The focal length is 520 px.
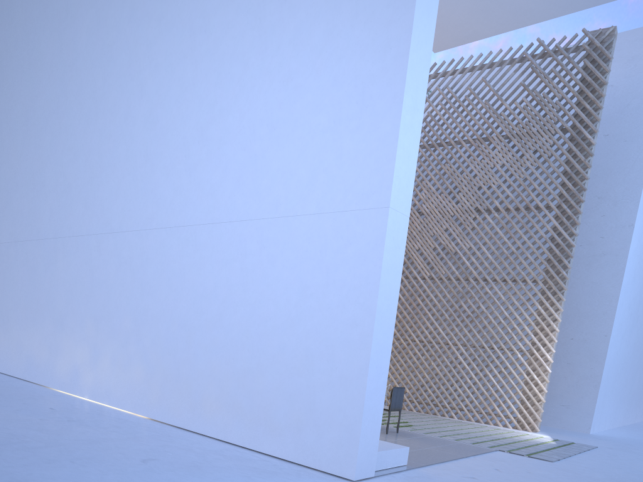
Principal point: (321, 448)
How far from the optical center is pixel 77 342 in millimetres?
4602

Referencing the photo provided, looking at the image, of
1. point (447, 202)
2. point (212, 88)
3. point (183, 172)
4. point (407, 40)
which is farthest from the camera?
point (447, 202)

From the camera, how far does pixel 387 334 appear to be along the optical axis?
272 centimetres

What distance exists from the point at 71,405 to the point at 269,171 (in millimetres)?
2470

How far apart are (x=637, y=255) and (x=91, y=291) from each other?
20.7 feet

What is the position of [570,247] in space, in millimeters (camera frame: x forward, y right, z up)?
(5602, 2700, 2181)

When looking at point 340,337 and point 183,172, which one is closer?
point 340,337

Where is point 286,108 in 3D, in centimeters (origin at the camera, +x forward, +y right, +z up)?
(286, -19, 189)

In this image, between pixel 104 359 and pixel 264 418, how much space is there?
195 centimetres

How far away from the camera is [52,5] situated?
4416 millimetres

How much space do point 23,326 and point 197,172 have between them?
3003mm

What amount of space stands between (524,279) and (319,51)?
3.96 meters

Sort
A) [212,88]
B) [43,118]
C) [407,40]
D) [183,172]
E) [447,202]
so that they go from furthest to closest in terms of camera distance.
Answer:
1. [447,202]
2. [43,118]
3. [183,172]
4. [212,88]
5. [407,40]

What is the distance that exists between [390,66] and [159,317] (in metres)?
2.19

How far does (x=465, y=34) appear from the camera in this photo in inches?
207

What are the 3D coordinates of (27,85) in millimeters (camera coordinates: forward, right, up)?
(4829, -2750, 3395)

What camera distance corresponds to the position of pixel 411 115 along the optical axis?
2.48m

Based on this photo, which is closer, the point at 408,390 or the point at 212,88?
the point at 212,88

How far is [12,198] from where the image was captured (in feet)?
17.2

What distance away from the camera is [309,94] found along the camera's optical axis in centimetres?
276

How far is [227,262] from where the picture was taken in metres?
3.27

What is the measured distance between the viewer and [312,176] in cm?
279

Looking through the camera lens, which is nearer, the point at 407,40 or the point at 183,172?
the point at 407,40
